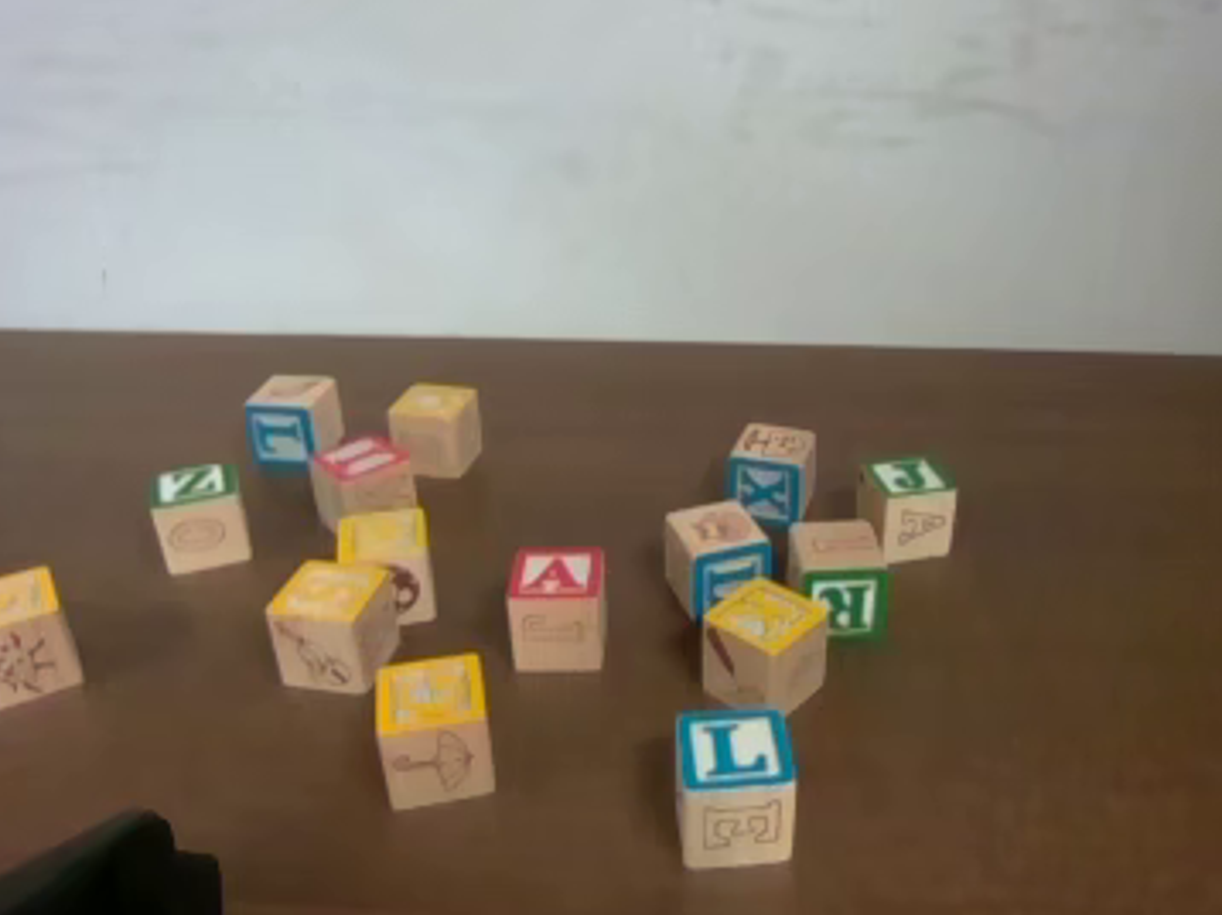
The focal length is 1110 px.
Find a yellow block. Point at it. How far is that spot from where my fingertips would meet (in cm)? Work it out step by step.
Where the fingertips would meet: pixel (725, 881), depth ≈ 9.5 cm
Yellow block: pixel (431, 694), depth ≈ 32.2 cm
Forward = object depth − fingertip depth = 32.2 − 9.5 = 22.7 cm
Right of the fingertips ≈ -8.6 cm
Down from the fingertips ≈ 2.9 cm
Distance = √(forward² + right² + down²) = √(22.7² + (-8.6)² + 2.9²) = 24.4 cm
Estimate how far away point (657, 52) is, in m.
0.564
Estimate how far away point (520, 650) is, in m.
0.377
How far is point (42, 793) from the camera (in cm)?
32.8
